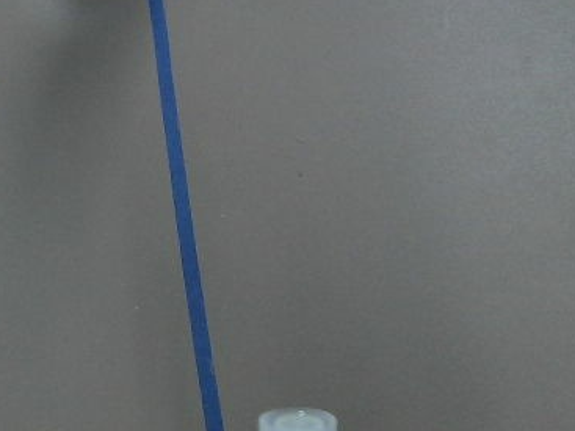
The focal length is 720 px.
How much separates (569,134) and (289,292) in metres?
0.171

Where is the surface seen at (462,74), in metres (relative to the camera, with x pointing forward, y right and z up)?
(0.424, 0.099, 0.080)

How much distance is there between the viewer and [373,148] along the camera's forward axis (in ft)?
1.383

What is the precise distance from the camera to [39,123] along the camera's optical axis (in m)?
0.483

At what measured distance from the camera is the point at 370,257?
15.73 inches

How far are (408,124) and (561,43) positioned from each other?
93 millimetres

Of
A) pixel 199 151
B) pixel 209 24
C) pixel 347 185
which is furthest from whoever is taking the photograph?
pixel 209 24

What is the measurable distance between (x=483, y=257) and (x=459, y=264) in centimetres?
1.2

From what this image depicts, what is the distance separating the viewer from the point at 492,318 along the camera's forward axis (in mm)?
374

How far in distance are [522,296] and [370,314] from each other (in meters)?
0.077

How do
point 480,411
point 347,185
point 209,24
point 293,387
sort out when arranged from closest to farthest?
point 480,411 < point 293,387 < point 347,185 < point 209,24

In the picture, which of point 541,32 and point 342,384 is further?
point 541,32

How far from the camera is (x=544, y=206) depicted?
0.388 meters

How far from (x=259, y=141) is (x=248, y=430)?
170mm

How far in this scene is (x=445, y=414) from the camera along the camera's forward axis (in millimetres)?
363

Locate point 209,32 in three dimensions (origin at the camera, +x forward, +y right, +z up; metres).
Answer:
(0.475, -0.051, 0.119)

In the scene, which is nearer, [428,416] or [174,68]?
[428,416]

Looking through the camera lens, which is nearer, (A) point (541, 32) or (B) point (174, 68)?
(A) point (541, 32)

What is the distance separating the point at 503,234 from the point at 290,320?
0.121 m

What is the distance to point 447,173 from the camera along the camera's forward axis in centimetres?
40.7

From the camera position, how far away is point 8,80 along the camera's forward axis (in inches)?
19.74

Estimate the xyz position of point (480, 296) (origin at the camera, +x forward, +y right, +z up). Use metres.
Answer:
(0.380, 0.099, -0.042)

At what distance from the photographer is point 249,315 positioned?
40.4cm
